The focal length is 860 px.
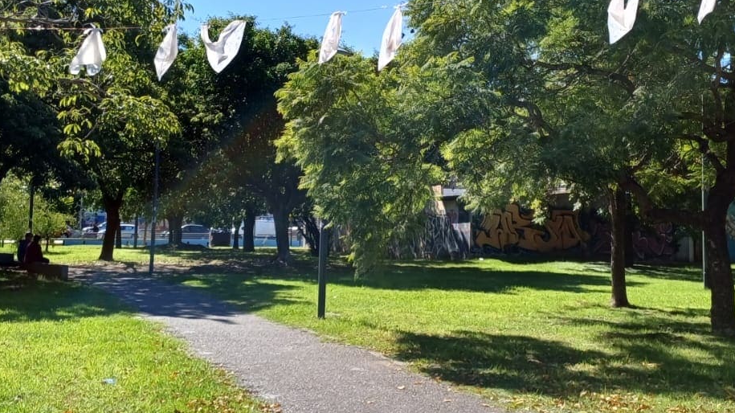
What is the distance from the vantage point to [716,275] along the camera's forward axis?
12432 millimetres

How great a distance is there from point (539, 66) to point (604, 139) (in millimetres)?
1752

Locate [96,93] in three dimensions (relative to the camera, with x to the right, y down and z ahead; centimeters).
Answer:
(-280, -117, 892)

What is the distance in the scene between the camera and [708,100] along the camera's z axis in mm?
11018

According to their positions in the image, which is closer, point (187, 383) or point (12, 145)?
point (187, 383)

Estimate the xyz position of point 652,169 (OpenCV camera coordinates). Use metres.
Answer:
(4.89, -0.63, 14.51)

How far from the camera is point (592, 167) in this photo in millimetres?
9577

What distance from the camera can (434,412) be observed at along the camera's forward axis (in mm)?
7026

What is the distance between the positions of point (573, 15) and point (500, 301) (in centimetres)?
884

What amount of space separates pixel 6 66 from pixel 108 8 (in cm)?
184

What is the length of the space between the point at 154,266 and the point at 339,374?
20.3m

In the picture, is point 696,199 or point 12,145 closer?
point 12,145

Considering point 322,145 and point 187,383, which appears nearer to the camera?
point 187,383

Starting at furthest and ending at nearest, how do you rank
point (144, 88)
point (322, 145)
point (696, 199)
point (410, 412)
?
point (696, 199), point (144, 88), point (322, 145), point (410, 412)

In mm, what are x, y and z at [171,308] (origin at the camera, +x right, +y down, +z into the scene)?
(-3344, 1730, 14856)

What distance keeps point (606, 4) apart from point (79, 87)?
5.71 metres

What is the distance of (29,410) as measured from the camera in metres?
6.71

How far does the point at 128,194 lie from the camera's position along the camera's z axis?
36983 mm

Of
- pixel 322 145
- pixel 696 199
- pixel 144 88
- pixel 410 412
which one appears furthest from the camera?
pixel 696 199

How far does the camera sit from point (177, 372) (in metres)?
8.37

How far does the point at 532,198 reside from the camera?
39.5ft

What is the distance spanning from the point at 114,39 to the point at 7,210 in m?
30.0

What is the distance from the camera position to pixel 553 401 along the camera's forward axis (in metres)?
7.68
